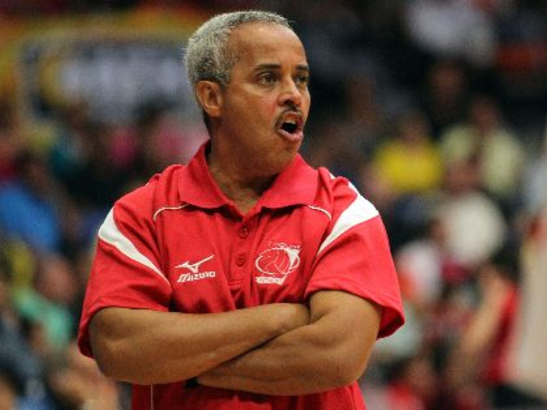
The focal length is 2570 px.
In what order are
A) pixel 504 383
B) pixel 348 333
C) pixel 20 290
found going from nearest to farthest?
pixel 348 333, pixel 20 290, pixel 504 383

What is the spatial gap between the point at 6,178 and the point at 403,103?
5452 millimetres

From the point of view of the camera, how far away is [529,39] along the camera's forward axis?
22.3m

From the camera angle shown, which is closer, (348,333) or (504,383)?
(348,333)

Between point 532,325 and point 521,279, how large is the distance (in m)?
11.5

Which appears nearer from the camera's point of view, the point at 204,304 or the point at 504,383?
the point at 204,304

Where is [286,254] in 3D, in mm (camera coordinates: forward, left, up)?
(6914, -34, -133)

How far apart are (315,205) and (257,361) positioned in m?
0.66

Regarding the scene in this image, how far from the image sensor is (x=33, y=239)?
632 inches

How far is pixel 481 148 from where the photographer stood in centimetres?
2048

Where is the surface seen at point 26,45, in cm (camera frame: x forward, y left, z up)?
(1799, 173, 112)

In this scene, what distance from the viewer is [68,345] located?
48.4 ft

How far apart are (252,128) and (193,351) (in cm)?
77

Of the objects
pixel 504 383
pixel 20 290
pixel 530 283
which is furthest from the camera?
pixel 504 383

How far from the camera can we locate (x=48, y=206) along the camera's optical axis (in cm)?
1665

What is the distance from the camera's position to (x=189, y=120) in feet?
61.6

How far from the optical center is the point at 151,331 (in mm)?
6717

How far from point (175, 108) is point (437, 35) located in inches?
152

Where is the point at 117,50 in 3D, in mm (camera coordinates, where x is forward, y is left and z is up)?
(18854, 1147, 1134)

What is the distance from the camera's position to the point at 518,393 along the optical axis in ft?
58.3

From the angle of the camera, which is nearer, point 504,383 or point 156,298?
point 156,298

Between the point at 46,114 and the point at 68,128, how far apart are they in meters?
0.18

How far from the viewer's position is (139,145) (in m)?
18.1
